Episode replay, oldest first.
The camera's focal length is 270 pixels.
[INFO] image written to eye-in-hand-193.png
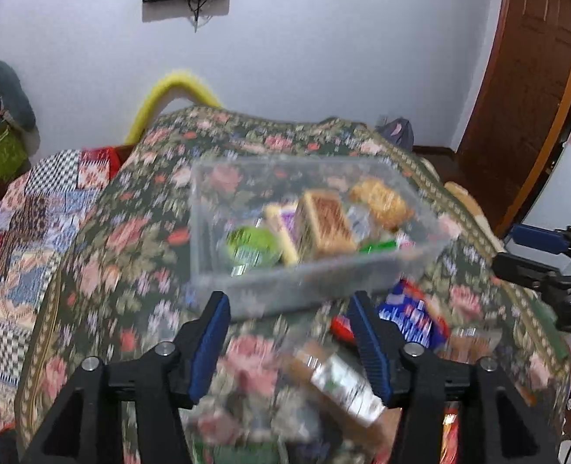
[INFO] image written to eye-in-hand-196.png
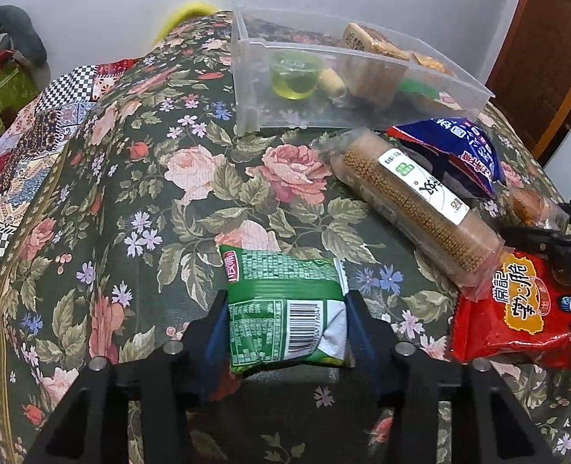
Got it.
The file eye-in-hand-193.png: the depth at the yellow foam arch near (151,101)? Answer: About 1108 mm
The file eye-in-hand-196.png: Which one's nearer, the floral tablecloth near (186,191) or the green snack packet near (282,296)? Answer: The green snack packet
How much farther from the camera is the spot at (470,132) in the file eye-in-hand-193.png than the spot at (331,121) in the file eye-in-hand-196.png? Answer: 1476 mm
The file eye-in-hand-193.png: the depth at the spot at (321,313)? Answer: About 250 mm
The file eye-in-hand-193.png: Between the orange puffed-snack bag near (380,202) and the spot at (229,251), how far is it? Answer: About 179 mm
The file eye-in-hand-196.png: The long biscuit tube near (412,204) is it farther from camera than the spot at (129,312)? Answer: Yes
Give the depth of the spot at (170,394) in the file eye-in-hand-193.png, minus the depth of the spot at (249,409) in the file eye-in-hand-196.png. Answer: -36 mm
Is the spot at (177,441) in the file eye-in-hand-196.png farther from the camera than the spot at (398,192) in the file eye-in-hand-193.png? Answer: No
